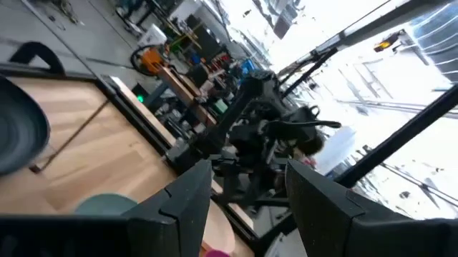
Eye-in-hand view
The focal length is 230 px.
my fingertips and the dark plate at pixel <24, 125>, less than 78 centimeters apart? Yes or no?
yes
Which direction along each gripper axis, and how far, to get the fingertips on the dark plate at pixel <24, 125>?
33.1 centimeters left, 5.9 centimeters down, 24.0 centimeters forward
